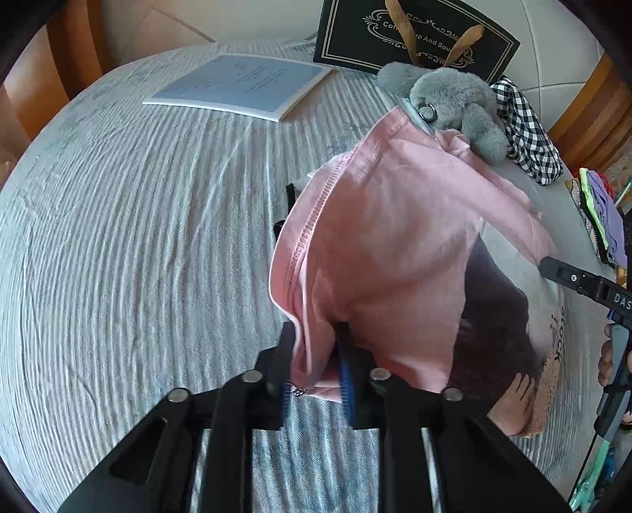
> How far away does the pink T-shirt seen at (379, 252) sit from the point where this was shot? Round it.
14 centimetres
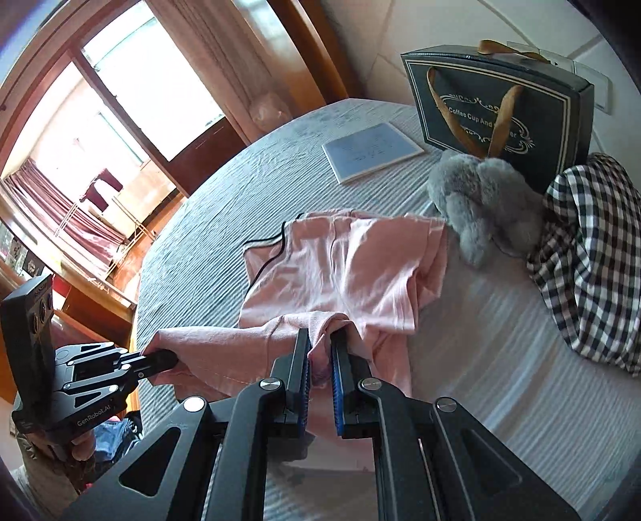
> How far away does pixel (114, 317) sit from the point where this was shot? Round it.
190 centimetres
